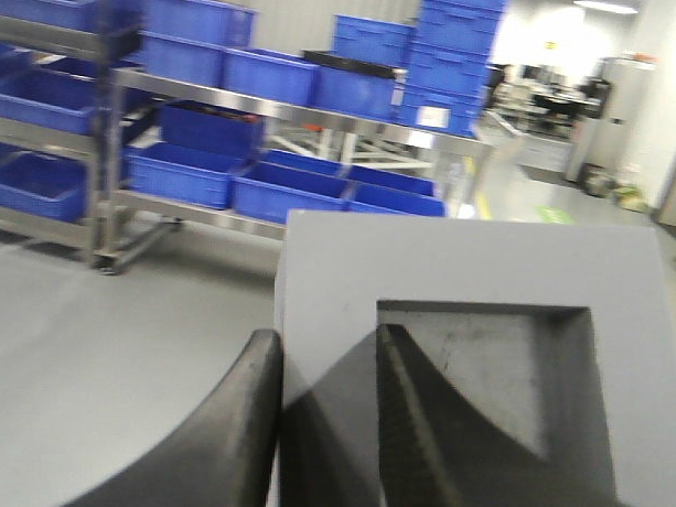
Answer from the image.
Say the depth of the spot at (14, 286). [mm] I'd say 2159 millimetres.
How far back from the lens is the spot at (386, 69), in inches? The camera is 82.9 inches from the spot at (386, 69).
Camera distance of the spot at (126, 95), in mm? About 2281 millimetres.
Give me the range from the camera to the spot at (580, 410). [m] Roughly 0.129 metres from the viewpoint.
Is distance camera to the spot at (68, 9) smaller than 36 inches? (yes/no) No.
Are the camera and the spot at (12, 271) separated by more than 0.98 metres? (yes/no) Yes.
